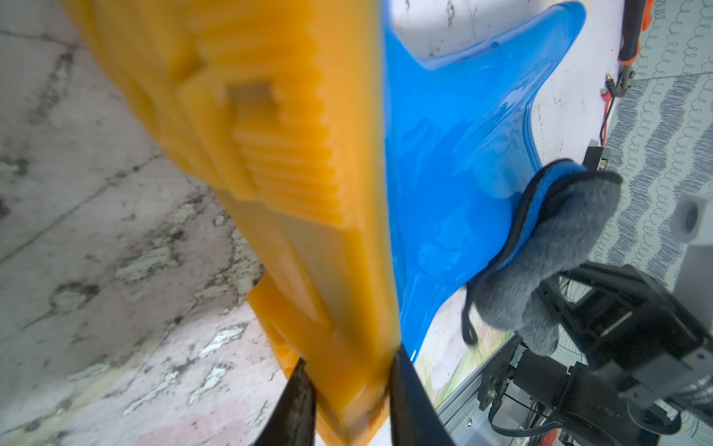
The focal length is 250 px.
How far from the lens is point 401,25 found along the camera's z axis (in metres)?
0.111

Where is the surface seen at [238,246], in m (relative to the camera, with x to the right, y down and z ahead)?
(-0.044, 0.011, 0.096)

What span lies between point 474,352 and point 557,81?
281 mm

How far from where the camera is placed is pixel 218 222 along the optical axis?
9.0cm

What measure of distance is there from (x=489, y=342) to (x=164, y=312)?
350 millimetres

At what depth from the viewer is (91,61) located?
0.063 meters

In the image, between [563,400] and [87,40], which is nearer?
[87,40]

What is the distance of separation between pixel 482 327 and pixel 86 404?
0.318 metres

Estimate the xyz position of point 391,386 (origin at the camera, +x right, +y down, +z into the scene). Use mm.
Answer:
(13, 51, 81)

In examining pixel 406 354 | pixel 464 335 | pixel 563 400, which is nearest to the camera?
pixel 406 354

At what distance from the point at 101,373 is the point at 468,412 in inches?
15.64

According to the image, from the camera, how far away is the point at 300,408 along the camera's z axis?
0.069 meters

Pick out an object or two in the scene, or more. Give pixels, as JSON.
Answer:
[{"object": "blue boot", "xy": [455, 155]}]

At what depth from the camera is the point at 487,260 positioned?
0.201 metres

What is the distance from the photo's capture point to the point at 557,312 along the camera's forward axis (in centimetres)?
21.9

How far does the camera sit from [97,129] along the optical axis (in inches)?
2.61

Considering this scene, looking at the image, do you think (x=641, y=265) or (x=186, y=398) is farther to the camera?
(x=641, y=265)

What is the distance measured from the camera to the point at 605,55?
31.9 cm
